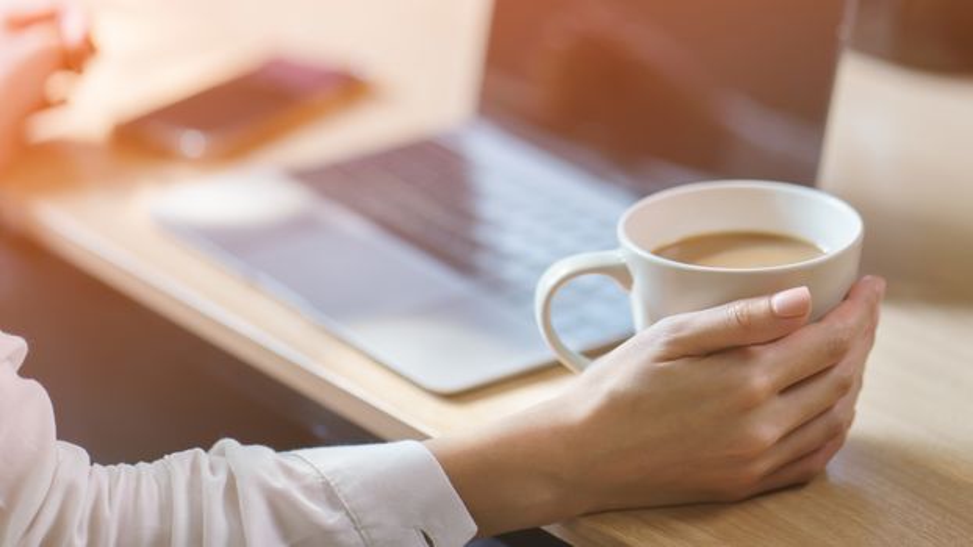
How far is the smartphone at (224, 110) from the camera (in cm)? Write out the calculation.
Opposite edges: (113, 136), (368, 85)
Physical span across the line of sight ≈ 13.7 cm
Apparent span = √((368 − 113)² + (136 − 85)²) = 260 px
Focal length ≈ 2660 px
Depth = focal length × physical span / apparent span = 2660 × 13.7 / 260 = 140.2 cm
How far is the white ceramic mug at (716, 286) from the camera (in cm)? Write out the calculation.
Opposite edges: (534, 299), (863, 229)
Physical span across the line of sight ≈ 13.4 cm
Apparent span = √((863 − 534)² + (299 − 229)²) = 336 px
Depth = focal length × physical span / apparent span = 2660 × 13.4 / 336 = 106.1 cm
